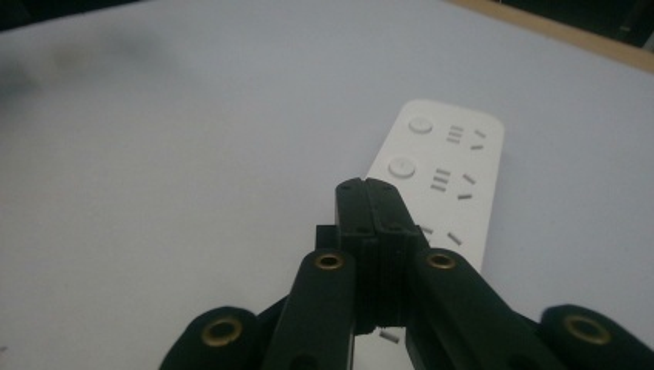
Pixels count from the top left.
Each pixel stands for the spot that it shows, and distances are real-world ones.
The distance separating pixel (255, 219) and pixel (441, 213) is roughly 10.9 cm.
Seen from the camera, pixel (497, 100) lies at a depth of 29.0 cm.
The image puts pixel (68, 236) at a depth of 19.9 cm.
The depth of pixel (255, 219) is 20.8 cm.
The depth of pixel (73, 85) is 31.0 cm.
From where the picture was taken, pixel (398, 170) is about 19.4 cm away.
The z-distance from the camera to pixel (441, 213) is 17.5 cm.
